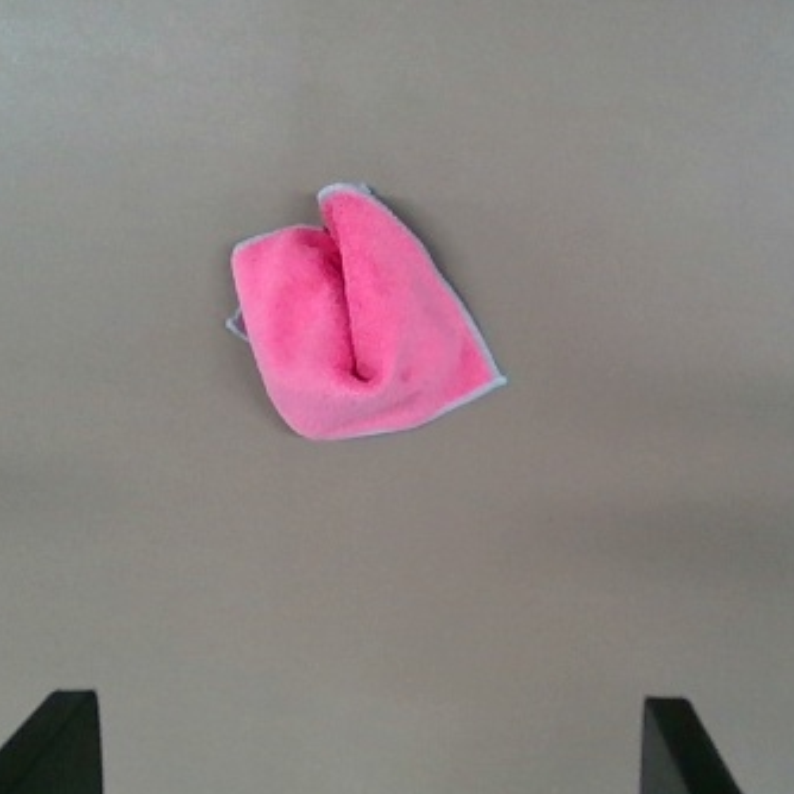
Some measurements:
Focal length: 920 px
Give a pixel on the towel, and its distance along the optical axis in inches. (360, 319), 20 inches
